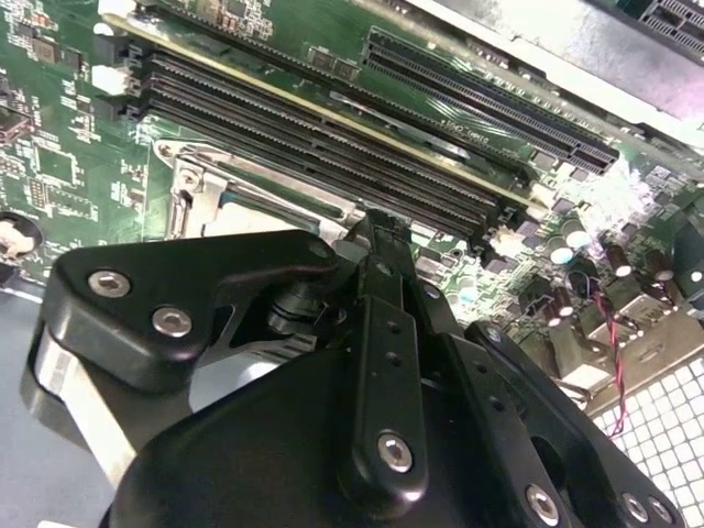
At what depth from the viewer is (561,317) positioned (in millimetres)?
189

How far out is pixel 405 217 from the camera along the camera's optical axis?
0.178 m

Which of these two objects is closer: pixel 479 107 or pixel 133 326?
pixel 133 326

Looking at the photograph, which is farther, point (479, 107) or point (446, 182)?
point (446, 182)

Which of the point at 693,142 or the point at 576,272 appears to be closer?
the point at 693,142

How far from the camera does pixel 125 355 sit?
0.065m

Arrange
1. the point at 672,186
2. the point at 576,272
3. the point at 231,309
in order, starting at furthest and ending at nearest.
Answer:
the point at 576,272
the point at 672,186
the point at 231,309

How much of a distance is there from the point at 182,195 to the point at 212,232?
0.020 metres

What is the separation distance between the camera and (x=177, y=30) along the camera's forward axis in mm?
130

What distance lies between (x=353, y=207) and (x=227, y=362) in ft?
0.409

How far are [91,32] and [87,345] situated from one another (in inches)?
5.02

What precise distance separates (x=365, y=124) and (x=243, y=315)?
8.3 centimetres

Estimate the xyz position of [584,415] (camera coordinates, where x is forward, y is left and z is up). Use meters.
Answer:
(0.098, -0.053, -0.035)

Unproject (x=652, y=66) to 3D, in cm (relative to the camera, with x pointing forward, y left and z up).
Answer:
(6.9, -4.9, 3.1)

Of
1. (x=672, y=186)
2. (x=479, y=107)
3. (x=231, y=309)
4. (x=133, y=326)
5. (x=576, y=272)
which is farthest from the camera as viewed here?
(x=576, y=272)

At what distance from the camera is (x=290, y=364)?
3.12 inches

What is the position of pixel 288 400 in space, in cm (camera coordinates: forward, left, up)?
(7.2, 1.0, -2.3)

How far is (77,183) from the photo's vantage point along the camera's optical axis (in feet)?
0.615

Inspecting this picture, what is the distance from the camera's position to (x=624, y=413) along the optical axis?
0.532ft

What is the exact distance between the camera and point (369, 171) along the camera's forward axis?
0.531 feet

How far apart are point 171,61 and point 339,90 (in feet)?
0.186

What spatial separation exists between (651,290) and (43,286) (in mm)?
298

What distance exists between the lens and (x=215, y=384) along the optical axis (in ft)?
0.769
